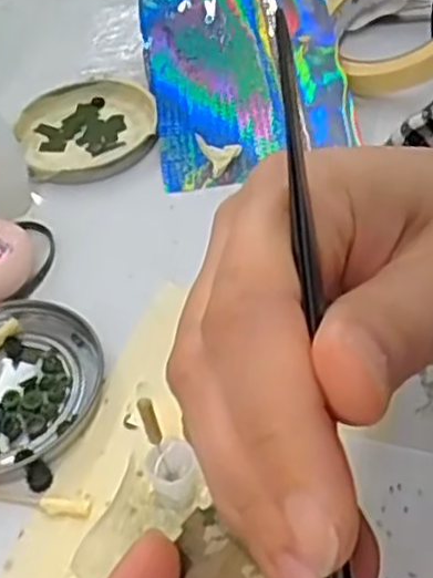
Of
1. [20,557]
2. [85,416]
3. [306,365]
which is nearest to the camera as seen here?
[306,365]

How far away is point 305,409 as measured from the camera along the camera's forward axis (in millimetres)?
142

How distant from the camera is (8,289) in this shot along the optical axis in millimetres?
362

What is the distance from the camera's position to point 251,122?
1.371 ft

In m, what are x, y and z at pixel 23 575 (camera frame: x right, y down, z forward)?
(-0.062, 0.092, 0.288)

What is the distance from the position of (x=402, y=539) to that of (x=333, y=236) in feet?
0.48

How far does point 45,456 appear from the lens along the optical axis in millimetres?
312

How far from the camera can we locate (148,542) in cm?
19.0

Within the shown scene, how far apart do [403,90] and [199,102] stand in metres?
0.11

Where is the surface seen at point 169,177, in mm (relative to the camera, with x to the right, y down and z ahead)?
(-24, -57, 415)

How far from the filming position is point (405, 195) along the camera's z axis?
0.18 meters

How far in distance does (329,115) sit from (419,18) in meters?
0.13

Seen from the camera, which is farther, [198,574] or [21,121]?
[21,121]

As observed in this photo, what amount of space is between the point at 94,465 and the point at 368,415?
0.19 metres

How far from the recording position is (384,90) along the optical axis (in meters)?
0.43

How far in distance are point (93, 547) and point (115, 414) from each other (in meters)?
0.08

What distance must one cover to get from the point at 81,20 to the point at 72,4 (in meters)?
0.02

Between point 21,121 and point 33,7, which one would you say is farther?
point 33,7

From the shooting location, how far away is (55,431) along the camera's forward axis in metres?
0.32

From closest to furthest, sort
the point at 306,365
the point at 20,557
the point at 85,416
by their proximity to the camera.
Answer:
the point at 306,365
the point at 20,557
the point at 85,416

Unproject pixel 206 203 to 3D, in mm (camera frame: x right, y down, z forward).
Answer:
(-5, -43, 402)

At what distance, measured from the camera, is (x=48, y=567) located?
0.29m
